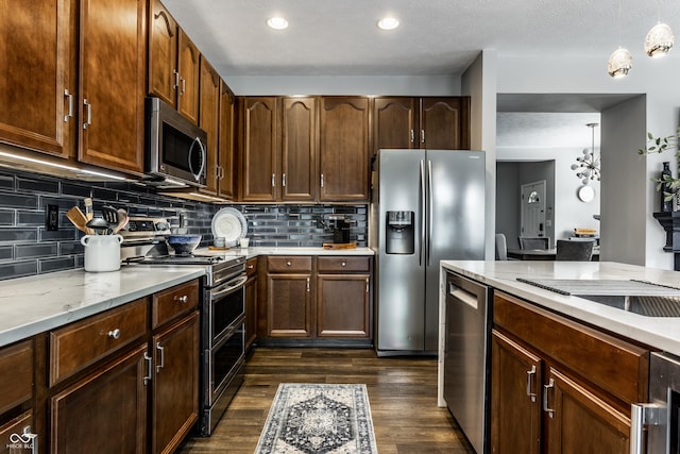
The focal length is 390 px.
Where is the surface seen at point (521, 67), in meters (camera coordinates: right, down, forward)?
(1.61, -1.42, 3.48)

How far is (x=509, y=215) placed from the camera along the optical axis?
380 inches

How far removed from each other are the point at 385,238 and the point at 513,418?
76.0 inches

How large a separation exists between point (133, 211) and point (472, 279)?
205cm

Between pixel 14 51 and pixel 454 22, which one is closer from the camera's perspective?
pixel 14 51

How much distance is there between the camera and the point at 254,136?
3748 millimetres

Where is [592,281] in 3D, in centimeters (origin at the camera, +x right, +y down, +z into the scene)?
(99, 21, 153)

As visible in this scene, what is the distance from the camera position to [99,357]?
1181 millimetres

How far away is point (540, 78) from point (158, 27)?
3.08 m

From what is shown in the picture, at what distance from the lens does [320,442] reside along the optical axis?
197 cm

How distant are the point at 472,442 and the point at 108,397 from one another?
1542 millimetres

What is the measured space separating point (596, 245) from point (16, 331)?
24.4 feet

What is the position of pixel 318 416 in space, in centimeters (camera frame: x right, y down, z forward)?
(-12, 108, 223)

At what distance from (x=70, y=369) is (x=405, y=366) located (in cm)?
248

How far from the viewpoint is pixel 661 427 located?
0.76 metres

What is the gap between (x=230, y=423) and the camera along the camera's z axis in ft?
7.11

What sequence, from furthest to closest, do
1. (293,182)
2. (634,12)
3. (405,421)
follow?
1. (293,182)
2. (634,12)
3. (405,421)

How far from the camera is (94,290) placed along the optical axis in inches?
52.4

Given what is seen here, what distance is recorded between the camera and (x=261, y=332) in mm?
3471

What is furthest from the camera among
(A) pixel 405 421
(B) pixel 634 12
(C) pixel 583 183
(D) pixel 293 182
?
(C) pixel 583 183

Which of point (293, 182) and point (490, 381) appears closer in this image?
point (490, 381)

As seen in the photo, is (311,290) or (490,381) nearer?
(490,381)

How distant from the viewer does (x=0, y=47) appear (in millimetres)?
1132
